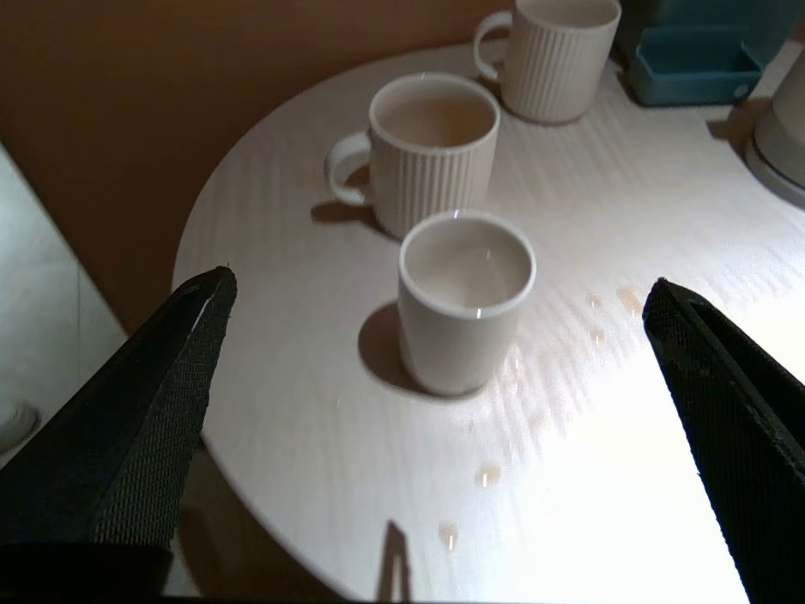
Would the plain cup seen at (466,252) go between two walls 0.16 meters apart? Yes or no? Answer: yes
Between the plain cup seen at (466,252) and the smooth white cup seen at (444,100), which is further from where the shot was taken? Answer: My answer is the smooth white cup.
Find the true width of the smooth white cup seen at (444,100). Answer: Looks like 0.111 meters.
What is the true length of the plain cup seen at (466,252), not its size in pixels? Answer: About 0.114 meters.
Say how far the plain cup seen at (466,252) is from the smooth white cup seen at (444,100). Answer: Straight line: 0.153 meters.
